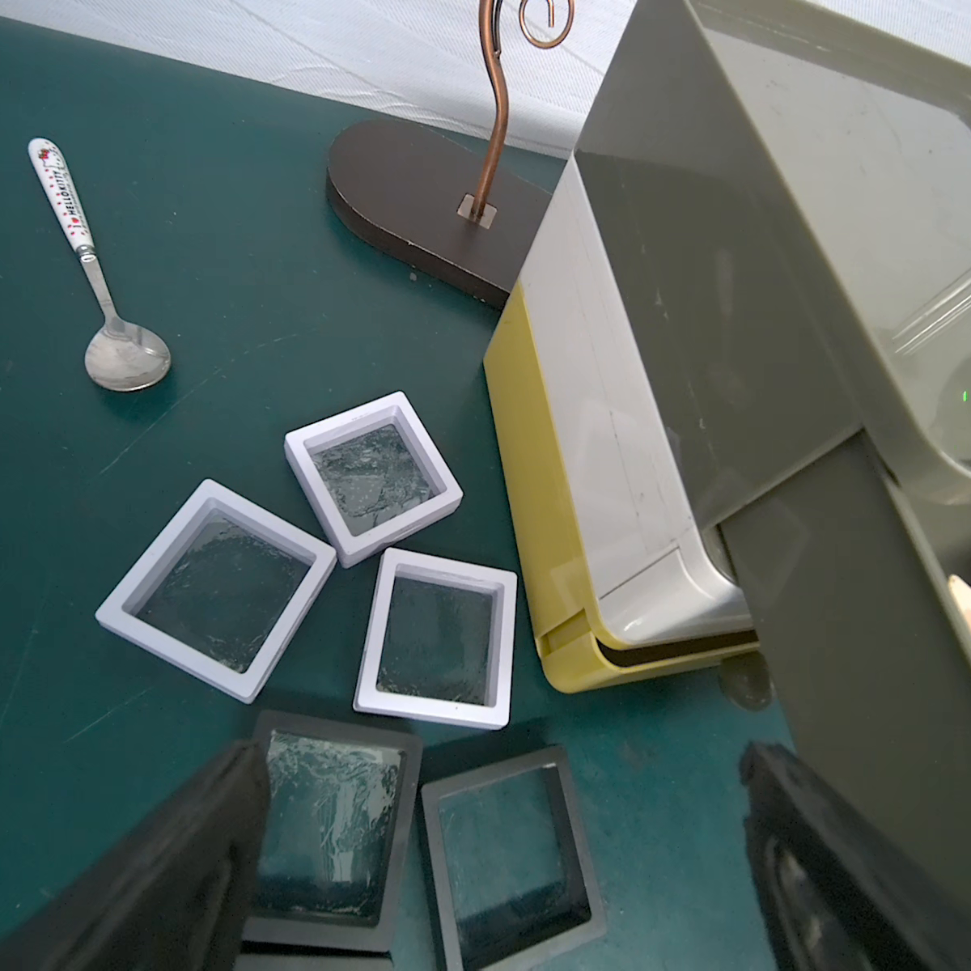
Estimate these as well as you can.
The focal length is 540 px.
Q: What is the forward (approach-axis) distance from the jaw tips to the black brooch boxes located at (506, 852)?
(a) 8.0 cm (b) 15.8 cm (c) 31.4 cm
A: a
